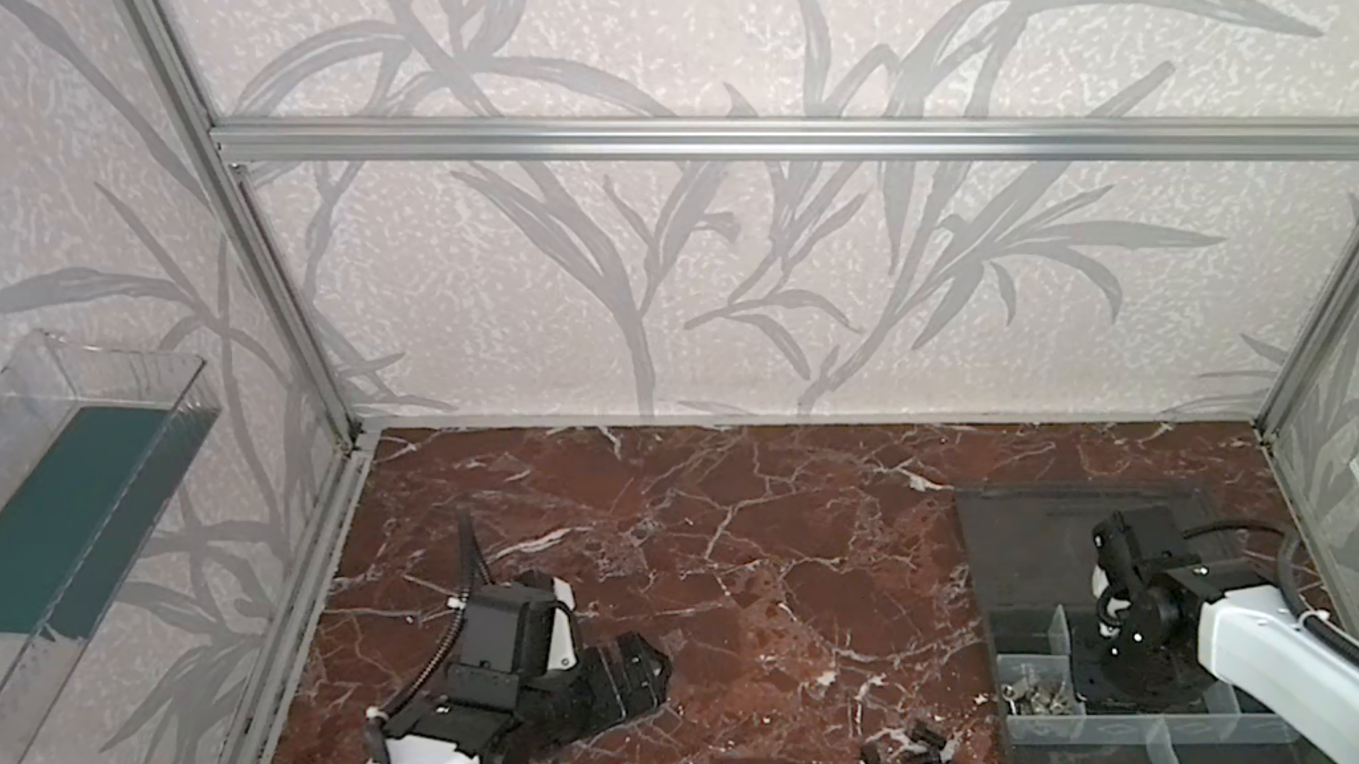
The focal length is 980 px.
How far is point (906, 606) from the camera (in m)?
1.062
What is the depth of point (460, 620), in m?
0.693
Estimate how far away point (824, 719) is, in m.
0.976
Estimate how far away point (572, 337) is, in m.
1.181
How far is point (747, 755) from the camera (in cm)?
95.4
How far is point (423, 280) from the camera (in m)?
1.114
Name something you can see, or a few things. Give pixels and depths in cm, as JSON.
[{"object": "silver wing nut in box", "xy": [1029, 695], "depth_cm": 96.4}]
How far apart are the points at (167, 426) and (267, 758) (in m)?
0.392
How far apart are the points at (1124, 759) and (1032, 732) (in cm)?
9.1
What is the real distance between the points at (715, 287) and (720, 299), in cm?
1.6
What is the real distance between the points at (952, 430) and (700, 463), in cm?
32.1
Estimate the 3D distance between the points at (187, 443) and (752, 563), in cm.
56.5
